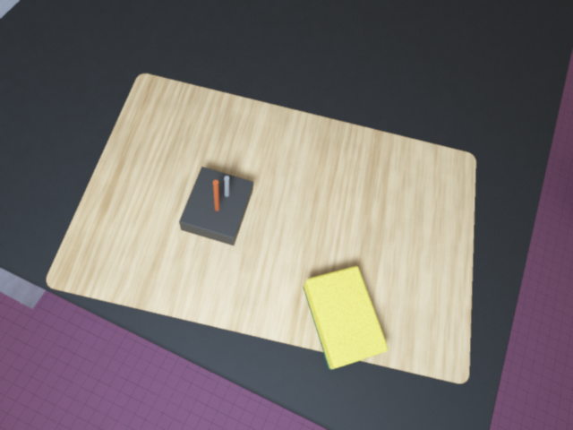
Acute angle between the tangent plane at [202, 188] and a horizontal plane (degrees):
0 degrees
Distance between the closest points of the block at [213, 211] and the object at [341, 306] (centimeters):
8.7 centimeters
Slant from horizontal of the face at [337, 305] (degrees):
0 degrees
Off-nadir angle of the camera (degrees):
25 degrees
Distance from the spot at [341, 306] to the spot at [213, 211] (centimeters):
16.6 centimeters
